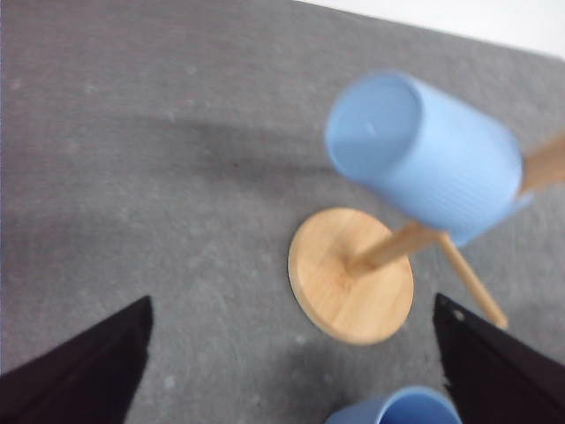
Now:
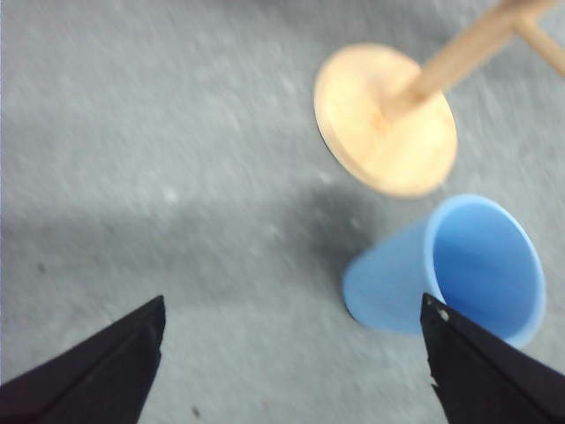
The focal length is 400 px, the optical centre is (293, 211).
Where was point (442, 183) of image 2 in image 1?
[402, 324]
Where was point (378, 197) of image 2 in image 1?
[347, 349]
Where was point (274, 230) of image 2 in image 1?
[258, 399]
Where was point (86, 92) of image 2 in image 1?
[100, 300]
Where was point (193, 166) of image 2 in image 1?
[188, 351]
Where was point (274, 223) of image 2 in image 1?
[257, 391]
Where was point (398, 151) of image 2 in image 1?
[362, 305]
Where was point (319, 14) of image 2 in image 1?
[290, 186]
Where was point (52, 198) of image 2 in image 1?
hidden
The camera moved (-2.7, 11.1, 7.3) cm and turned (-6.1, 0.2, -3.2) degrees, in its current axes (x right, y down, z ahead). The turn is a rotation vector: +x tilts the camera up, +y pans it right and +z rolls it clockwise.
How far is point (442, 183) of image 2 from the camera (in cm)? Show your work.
Match in image 1: (402, 324)
Lens distortion: small
Corrected for the turn = (402, 324) rotated by (6.1, -0.2, 3.2) degrees = (393, 285)
Shift in y = 285 - 183 = 102 px
Pixels from centre = 285 - 211 = 74 px
Depth = (focal length · move down - pixels from centre · move ahead) / shift = (400 · 11.1 - 74 · 7.3) / 102 = (4440 - 540.2) / 102 = 3899.8 / 102 = 38.2 cm
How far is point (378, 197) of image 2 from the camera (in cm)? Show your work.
Match in image 1: (347, 349)
Lens distortion: small
Corrected for the turn = (347, 349) rotated by (6.1, -0.2, 3.2) degrees = (338, 305)
Shift in y = 305 - 197 = 108 px
Pixels from centre = 305 - 211 = 94 px
Depth = (focal length · move down - pixels from centre · move ahead) / shift = (400 · 11.1 - 94 · 7.3) / 108 = (4440 - 686.2) / 108 = 3753.8 / 108 = 34.8 cm
